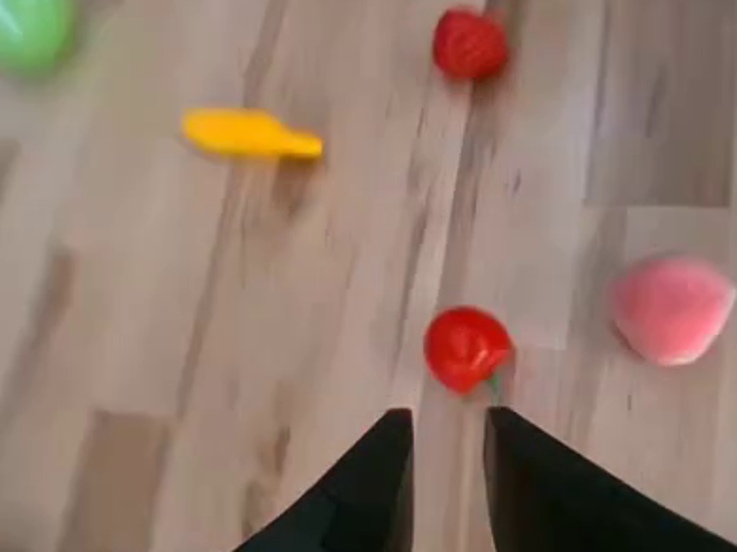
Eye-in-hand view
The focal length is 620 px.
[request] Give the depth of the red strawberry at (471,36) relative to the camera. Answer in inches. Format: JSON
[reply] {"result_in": 8.3}
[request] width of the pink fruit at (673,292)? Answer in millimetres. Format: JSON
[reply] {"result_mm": 28}
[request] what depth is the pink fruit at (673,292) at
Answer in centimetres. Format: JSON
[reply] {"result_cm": 15.8}
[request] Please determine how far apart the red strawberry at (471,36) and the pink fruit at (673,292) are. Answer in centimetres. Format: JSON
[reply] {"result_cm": 11.4}
